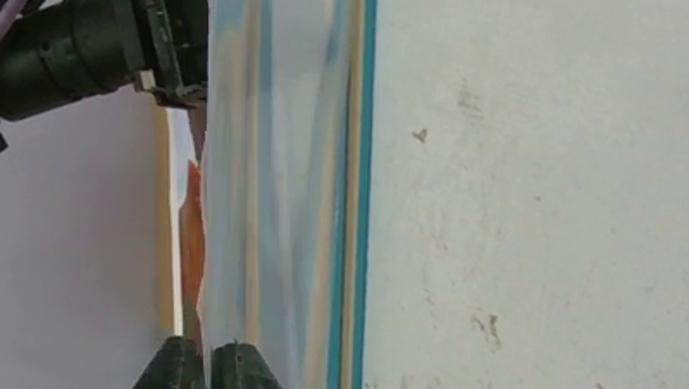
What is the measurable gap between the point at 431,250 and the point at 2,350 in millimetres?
621

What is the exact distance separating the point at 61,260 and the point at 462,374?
581mm

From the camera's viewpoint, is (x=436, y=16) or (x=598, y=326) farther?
(x=436, y=16)

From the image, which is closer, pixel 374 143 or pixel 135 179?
pixel 374 143

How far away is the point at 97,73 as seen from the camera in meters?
0.411

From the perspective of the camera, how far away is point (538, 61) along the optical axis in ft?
0.966

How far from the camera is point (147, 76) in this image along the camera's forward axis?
1.244 ft

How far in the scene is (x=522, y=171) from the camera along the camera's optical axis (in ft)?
1.006

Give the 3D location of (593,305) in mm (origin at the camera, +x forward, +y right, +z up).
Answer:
(278, 86, -40)

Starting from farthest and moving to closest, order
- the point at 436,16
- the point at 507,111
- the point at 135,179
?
the point at 135,179 > the point at 436,16 > the point at 507,111

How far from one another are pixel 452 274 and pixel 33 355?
632mm

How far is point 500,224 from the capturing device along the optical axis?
31.9cm

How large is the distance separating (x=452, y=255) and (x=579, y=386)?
85 mm

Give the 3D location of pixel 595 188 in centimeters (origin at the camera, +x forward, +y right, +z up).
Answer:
(27.5, 8.5, 0.1)

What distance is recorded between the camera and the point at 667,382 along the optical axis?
25.2 centimetres

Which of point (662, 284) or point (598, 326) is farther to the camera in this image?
point (598, 326)

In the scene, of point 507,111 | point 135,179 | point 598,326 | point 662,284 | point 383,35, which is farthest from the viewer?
point 135,179

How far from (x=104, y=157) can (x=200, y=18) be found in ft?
1.423

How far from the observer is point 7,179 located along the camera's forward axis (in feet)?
2.435

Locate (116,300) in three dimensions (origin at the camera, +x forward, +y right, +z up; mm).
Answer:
(842, -267, -123)

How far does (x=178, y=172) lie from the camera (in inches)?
29.33

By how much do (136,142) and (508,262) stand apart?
573 millimetres

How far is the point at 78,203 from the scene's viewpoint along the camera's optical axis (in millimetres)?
788
